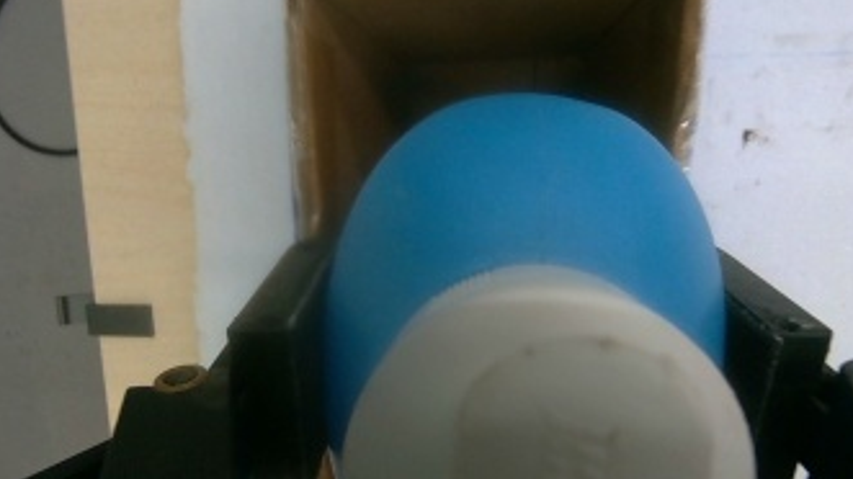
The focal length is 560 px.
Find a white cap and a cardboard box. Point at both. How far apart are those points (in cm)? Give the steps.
White cap: pixel (547, 441), depth ≈ 5.4 cm
Cardboard box: pixel (434, 24), depth ≈ 19.3 cm
Difference across the image ≈ 9.8 cm
Depth difference = 19.3 - 5.4 = 13.9 cm
Straight-line distance = √(difference across the image² + depth difference²) = √(9.8² + 13.9²) = 17.0 cm
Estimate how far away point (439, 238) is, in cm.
7.5
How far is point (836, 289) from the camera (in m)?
0.295
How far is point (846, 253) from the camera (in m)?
0.292
